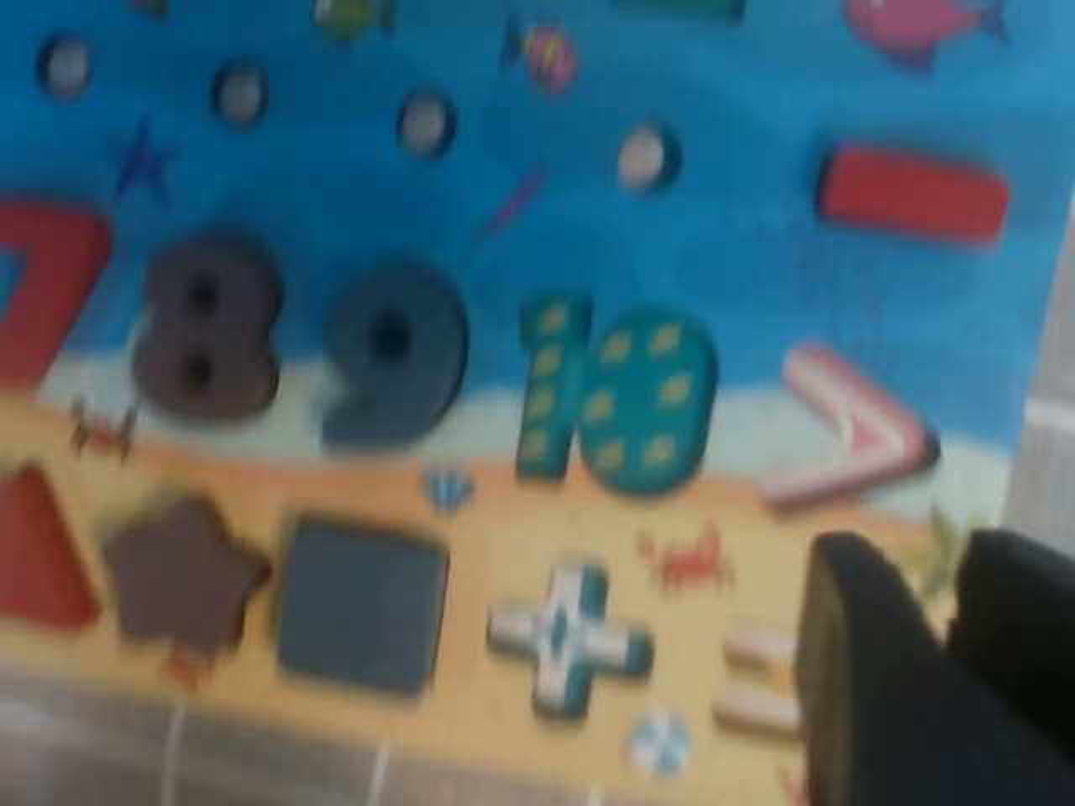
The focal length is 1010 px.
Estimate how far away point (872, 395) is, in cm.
20.5
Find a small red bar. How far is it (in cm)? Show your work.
Location: (882, 188)
Edge pixels: (822, 178), (1007, 211)
Size in the image = sqrt((1007 - 822)^2 + (211 - 178)^2) = 188 px
Real size: about 3.5 cm
Depth = focal length * real size / size in the image = 1010 * 3.5 / 188 = 18.8 cm
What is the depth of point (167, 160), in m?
0.21
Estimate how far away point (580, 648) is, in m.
0.22
